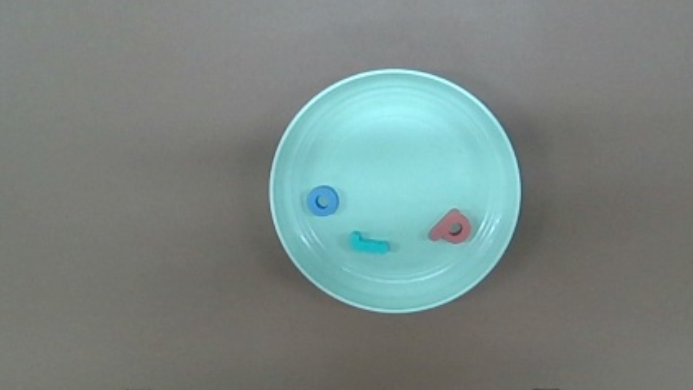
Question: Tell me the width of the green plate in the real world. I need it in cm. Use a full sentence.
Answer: The width of the green plate is 19.6 cm.

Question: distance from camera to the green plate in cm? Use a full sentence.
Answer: The green plate lies at roughly 51.5 cm from the camera.

